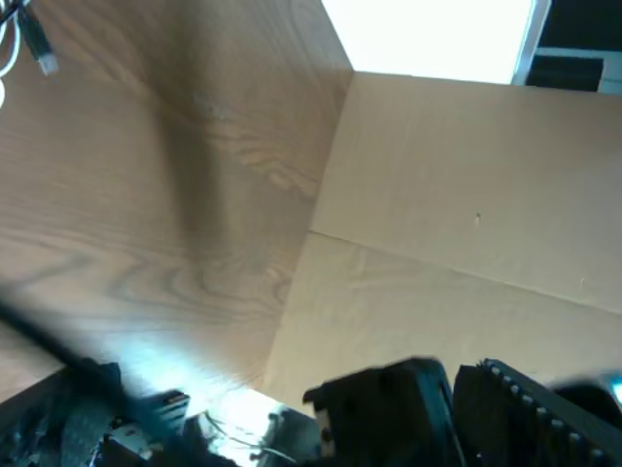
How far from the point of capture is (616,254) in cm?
80.4

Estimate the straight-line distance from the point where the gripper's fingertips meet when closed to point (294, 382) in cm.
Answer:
94.9

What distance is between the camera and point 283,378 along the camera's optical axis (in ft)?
3.280

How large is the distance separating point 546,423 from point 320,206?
37.71 inches

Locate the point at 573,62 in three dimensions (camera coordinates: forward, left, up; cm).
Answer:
(88.2, -53.6, 34.9)

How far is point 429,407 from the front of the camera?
0.142 metres

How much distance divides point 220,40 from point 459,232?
61.6cm

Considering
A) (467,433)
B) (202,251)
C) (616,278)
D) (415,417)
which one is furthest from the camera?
(616,278)

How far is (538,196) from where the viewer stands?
864 millimetres

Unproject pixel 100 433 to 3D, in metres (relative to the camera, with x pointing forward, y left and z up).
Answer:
(0.080, 0.042, -0.039)

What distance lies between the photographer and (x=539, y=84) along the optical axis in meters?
0.899

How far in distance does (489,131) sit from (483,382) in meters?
0.933

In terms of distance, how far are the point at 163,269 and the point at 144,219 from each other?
88 millimetres

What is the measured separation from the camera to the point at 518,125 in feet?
2.931

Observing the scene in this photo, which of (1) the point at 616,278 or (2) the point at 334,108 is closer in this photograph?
(1) the point at 616,278

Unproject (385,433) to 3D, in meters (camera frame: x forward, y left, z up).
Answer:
(0.149, -0.026, -0.070)

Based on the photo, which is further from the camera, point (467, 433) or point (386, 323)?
point (386, 323)

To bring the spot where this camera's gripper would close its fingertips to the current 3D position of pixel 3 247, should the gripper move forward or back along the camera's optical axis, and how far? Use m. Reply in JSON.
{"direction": "forward", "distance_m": 0.255}

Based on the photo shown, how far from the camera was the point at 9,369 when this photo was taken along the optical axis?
38.5 cm

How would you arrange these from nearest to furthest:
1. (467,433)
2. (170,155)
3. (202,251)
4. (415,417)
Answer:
1. (467,433)
2. (415,417)
3. (170,155)
4. (202,251)

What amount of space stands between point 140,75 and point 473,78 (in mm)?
745

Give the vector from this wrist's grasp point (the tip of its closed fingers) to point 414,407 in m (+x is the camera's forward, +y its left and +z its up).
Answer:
(0.049, -0.040, -0.025)

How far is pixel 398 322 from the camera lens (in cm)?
92.8

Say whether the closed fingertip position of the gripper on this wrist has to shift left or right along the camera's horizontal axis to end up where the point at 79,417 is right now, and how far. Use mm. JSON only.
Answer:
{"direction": "left", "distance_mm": 35}

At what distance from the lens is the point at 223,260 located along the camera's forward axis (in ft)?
2.305

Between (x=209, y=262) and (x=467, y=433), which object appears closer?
(x=467, y=433)

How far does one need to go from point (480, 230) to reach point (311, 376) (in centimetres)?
49.4
